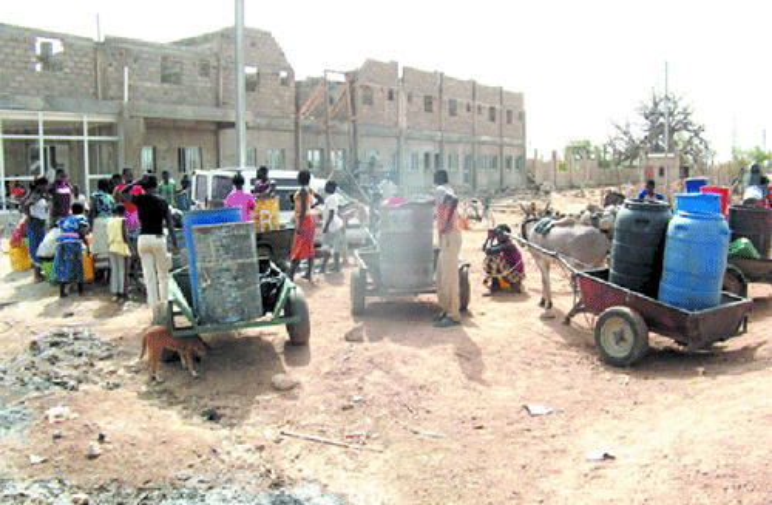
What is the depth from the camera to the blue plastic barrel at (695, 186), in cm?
957.8
